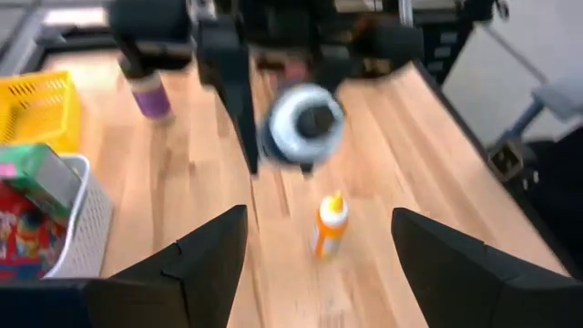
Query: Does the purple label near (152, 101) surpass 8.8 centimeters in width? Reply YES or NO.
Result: NO.
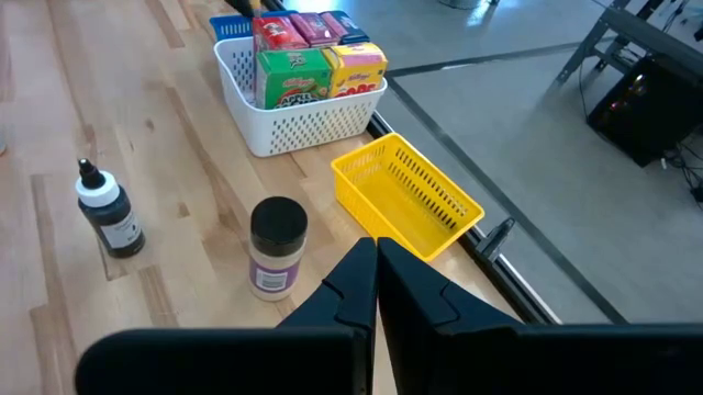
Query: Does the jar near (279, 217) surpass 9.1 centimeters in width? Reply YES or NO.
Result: NO.
